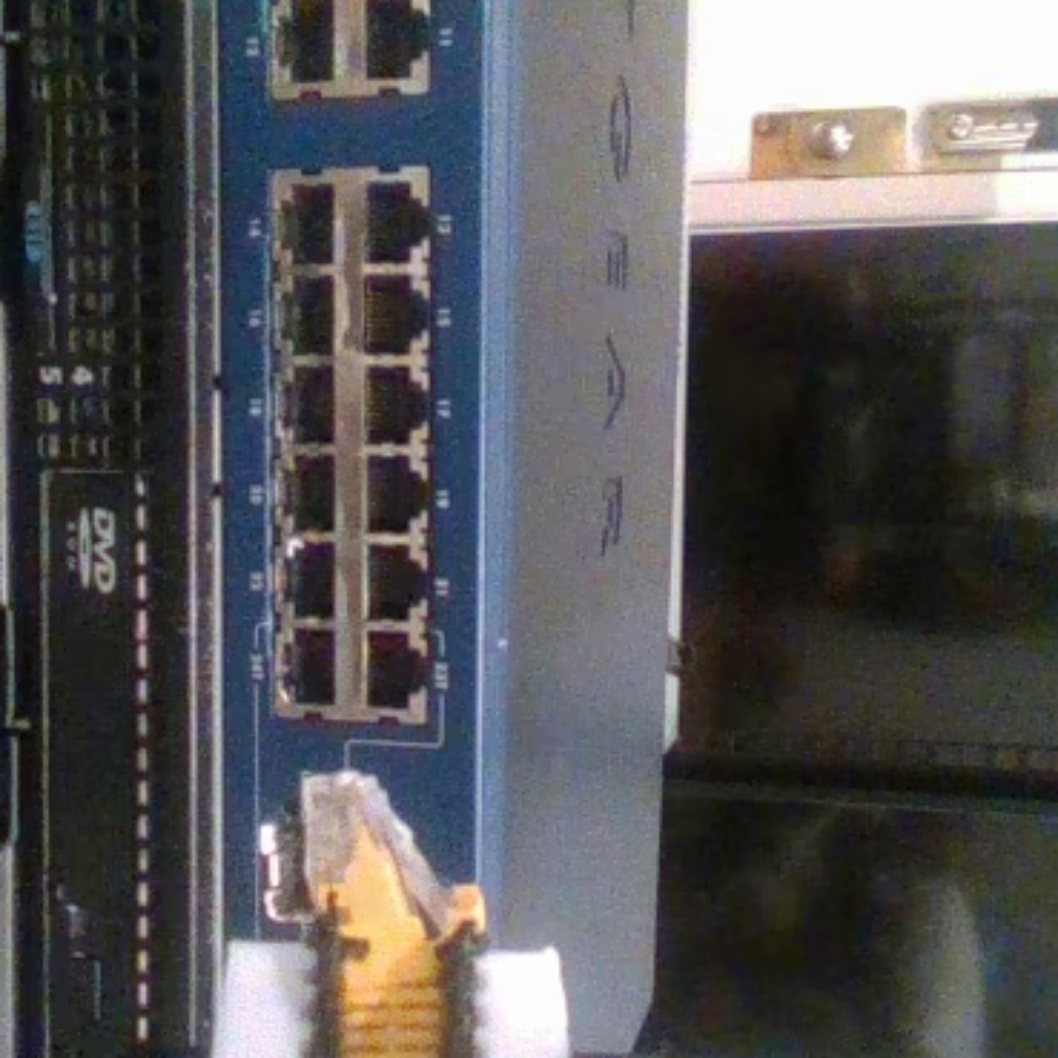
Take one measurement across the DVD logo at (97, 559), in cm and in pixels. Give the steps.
Physical size: about 1.3 cm
Endpoints: (97, 508), (97, 592)
Apparent size = 592 - 508 = 84 px
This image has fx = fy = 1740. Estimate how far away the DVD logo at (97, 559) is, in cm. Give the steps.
Distance from the camera = focal length * physical size / apparent size = 1740 * 1.3 / 84 = 26.9 cm
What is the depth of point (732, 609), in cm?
276.9
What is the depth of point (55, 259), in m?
0.273
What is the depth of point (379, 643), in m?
0.279
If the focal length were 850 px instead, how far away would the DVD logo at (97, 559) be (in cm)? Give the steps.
Distance from the camera = focal length * physical size / apparent size = 850 * 1.3 / 84 = 13.2 cm
